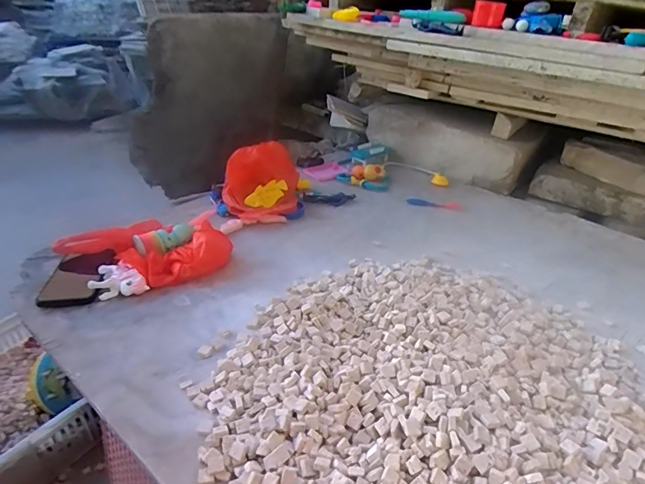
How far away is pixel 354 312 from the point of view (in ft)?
2.204

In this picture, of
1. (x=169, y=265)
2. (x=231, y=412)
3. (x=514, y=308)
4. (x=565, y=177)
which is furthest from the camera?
(x=565, y=177)

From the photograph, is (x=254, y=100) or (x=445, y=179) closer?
(x=445, y=179)

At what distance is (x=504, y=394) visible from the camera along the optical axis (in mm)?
499

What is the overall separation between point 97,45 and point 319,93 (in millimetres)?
1226

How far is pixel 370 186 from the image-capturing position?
43.59 inches

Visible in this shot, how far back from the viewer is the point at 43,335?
2.107ft

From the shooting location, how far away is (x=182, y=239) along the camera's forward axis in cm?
78.9

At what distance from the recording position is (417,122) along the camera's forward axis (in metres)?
1.220

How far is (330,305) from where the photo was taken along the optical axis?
0.682 meters

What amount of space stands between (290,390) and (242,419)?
6.4 centimetres

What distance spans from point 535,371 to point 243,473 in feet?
1.213

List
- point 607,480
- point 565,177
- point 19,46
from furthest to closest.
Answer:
point 19,46 > point 565,177 > point 607,480

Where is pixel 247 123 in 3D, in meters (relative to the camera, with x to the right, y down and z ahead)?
(-0.222, -0.355, 1.314)

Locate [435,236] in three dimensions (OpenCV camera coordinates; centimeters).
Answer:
(23.9, -1.1, 89.6)

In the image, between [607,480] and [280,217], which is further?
[280,217]

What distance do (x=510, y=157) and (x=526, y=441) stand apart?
832 millimetres

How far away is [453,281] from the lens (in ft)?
2.335

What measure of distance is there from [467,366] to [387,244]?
0.374m

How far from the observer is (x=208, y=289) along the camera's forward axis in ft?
2.429

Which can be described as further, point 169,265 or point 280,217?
point 280,217

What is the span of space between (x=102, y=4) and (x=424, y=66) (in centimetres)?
147.9

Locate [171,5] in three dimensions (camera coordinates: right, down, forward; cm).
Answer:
(-61.6, -96.7, 181.5)
